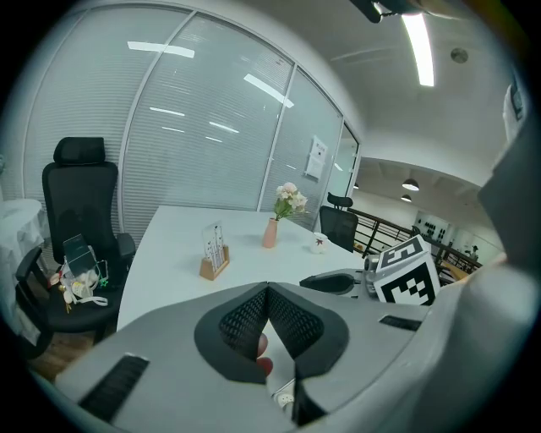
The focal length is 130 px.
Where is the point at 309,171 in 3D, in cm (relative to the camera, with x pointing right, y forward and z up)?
(47.3, 148.7, 56.2)

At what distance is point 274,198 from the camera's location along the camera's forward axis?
130.9cm

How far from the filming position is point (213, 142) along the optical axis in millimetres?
806

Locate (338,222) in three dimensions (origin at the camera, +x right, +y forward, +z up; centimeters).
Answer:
(77.6, 137.5, -7.1)

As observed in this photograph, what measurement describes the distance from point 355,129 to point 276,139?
1882 mm

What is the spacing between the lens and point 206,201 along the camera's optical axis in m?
0.926

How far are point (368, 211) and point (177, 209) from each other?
5330 millimetres

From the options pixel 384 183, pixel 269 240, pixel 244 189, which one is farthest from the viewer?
pixel 384 183

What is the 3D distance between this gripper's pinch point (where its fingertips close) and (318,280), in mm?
140

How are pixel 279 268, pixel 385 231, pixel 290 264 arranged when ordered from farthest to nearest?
pixel 385 231, pixel 290 264, pixel 279 268

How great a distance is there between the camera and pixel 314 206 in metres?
1.811

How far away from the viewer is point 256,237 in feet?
2.159

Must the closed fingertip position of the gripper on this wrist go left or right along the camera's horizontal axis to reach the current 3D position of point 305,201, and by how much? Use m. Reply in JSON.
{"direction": "right", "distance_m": 0.137}

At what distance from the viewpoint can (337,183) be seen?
207.9 cm

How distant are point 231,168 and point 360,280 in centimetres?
103.4

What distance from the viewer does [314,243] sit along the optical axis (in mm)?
617

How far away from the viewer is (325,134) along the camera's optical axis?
1.452 m

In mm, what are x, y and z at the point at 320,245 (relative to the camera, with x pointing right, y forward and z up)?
(247, 606, -145)

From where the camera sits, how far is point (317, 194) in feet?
5.762

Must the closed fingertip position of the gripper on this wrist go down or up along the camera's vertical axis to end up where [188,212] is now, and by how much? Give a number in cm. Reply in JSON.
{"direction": "up", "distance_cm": 8.0}

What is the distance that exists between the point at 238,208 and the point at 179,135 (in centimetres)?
72.7

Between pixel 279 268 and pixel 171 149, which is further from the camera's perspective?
pixel 171 149

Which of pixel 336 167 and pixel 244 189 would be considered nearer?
pixel 244 189

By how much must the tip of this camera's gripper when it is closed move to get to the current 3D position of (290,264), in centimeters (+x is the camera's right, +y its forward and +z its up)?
(6.7, 37.7, -13.6)

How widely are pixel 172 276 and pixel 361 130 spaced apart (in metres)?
3.286

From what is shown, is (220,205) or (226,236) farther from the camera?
(220,205)

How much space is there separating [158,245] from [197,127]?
80.9cm
